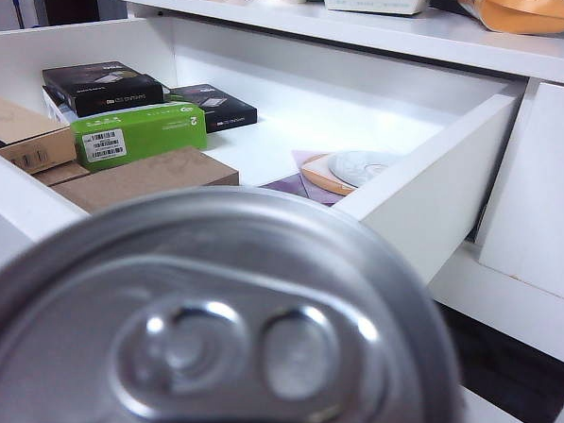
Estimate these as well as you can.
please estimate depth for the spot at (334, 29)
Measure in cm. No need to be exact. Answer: 45 cm
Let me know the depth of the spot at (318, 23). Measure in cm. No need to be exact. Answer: 46 cm
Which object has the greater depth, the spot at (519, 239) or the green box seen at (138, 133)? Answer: the green box seen at (138, 133)
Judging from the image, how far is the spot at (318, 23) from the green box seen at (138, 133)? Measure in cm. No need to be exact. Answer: 23 cm
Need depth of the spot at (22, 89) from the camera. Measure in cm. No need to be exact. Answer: 57 cm
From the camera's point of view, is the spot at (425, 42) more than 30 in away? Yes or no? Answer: no
